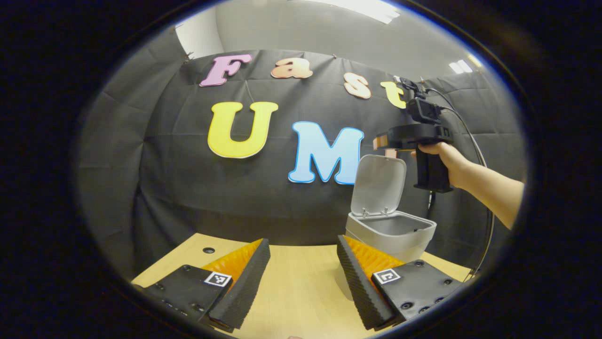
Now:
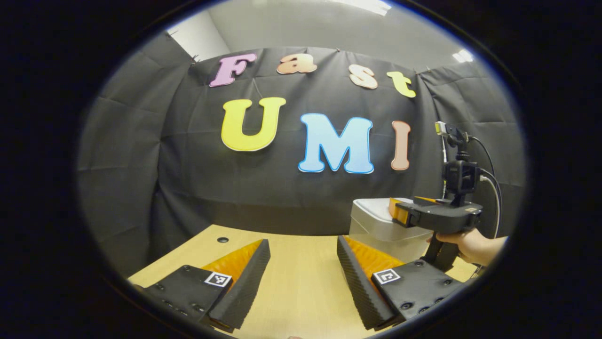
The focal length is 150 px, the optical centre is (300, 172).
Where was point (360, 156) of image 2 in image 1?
[350, 167]
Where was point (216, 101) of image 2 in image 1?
[205, 102]
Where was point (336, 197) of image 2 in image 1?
[325, 208]
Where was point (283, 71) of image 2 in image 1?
[277, 75]
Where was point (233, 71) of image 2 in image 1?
[226, 72]
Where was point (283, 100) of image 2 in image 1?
[275, 106]
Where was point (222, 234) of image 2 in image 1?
[207, 243]
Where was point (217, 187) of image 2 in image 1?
[202, 195]
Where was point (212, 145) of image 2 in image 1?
[197, 149]
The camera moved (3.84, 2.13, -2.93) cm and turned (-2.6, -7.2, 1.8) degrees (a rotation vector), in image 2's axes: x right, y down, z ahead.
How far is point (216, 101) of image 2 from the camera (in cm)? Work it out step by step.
Match in image 1: (205, 102)
Lens distortion: too large to triangulate
Estimated depth ~ 68.1 cm
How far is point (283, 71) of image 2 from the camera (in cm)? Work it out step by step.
Match in image 1: (277, 75)
Lens distortion: too large to triangulate
Estimated depth ~ 71.4 cm
